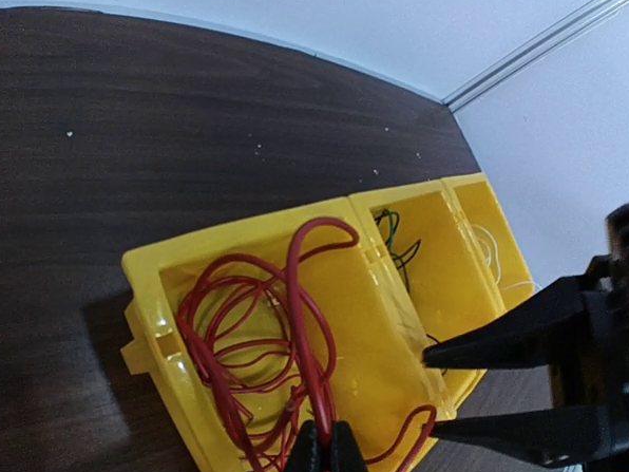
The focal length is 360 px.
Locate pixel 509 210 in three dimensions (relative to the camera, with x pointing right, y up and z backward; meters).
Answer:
(0.364, 0.051, -0.597)

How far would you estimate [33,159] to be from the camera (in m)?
0.16

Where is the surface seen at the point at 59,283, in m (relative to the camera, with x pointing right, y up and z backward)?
(-0.132, -0.023, -0.151)

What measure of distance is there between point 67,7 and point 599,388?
16.53 inches

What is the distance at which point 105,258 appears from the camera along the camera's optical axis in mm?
172

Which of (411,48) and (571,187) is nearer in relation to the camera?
(411,48)

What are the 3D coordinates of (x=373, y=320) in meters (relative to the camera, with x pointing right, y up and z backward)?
(0.031, -0.044, -0.180)

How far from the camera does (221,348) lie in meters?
0.19

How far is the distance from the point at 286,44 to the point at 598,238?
575mm

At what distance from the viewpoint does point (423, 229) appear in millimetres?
269

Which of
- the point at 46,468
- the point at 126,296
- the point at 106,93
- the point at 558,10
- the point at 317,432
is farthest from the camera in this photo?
the point at 558,10

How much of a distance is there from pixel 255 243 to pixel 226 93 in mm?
184

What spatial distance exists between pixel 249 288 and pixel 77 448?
0.14m

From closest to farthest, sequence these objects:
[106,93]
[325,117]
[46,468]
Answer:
[46,468] < [106,93] < [325,117]

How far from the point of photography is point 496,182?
0.61 metres

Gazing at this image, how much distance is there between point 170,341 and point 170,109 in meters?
0.19

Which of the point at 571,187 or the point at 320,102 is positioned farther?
the point at 571,187

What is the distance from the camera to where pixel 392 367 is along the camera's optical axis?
176 millimetres

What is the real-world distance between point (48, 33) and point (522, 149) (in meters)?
0.70

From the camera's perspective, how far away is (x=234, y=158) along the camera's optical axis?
0.26 m

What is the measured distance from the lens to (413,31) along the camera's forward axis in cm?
42.7

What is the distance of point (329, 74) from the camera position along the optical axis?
389 millimetres
